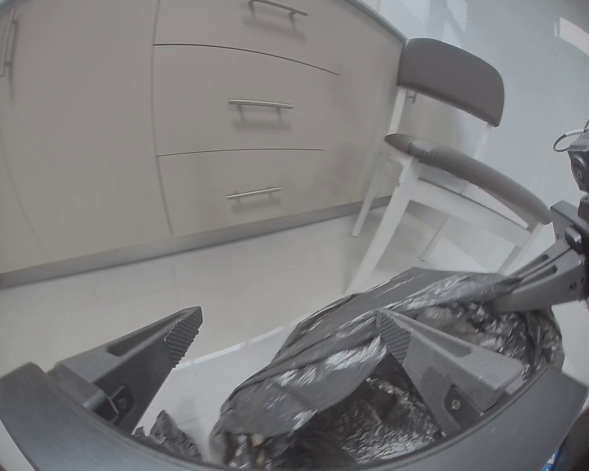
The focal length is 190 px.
Please report the distance between the lens and the spot at column 245, row 162. Answer in inches. 17.2
From where this photo was taken, how far away is the spot at column 192, row 374? Answer in inches. 12.1
I need to know if the spot at column 120, row 234 is closer than 7 in to the camera. True or false? false
distance from camera to the spot at column 270, row 124? Answer in inches. 16.0
Given the spot at column 251, row 323 and the spot at column 299, row 196, return the one farther from the camera. spot at column 299, row 196
Find the distance between the spot at column 395, row 120 and the camera. Answer in inches. 19.8
